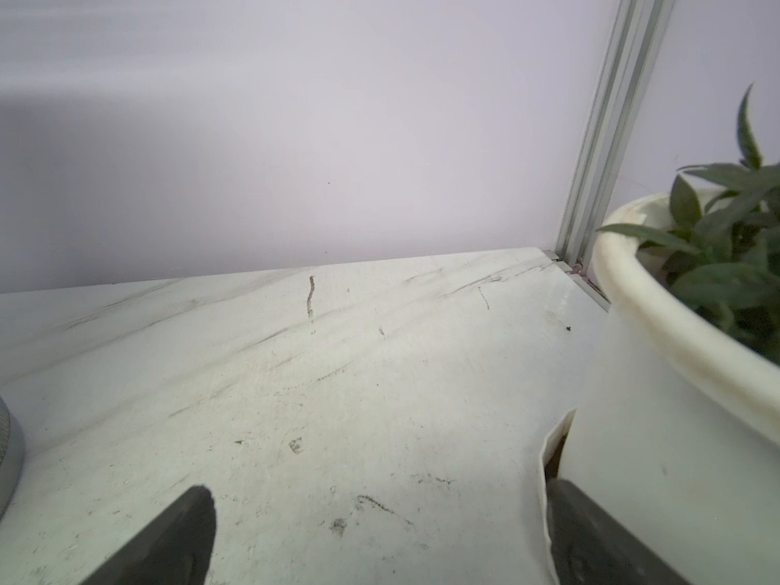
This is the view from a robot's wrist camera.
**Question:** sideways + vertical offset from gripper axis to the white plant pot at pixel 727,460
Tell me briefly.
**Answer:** 3.4 in right and 0.7 in up, then it's aligned.

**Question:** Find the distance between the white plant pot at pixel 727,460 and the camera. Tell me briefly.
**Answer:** Depth: 3.4 in.

